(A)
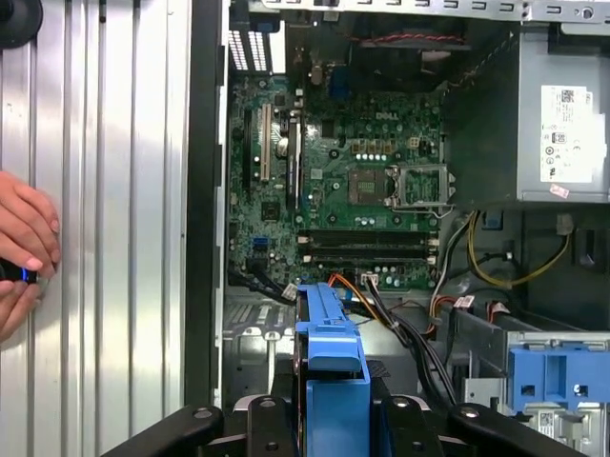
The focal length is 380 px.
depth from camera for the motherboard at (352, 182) around 17.2 inches
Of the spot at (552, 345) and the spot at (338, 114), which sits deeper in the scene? the spot at (338, 114)
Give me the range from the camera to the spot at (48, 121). around 17.5 inches
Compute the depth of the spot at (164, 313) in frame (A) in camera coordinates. around 17.7 inches
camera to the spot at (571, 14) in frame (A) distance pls around 11.4 inches
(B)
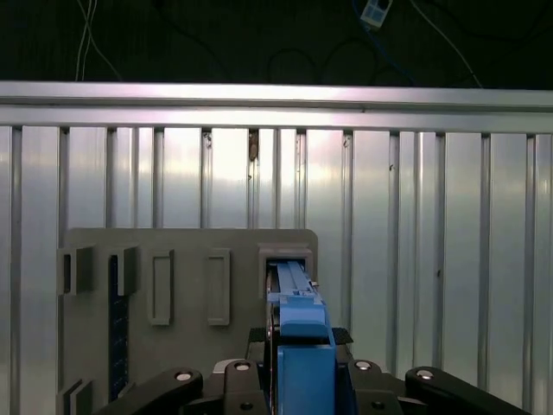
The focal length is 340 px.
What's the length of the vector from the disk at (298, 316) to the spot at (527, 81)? around 55.2 inches
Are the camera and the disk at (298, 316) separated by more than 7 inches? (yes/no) no
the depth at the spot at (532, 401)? around 11.6 inches
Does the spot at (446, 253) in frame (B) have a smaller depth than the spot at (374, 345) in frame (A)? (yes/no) yes
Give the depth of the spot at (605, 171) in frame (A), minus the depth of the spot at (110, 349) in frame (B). 1.9 inches
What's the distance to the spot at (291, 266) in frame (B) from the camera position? around 8.7 inches
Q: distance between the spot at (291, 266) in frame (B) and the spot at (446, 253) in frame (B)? around 6.1 inches
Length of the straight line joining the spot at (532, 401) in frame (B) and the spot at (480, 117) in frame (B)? around 9.9 inches
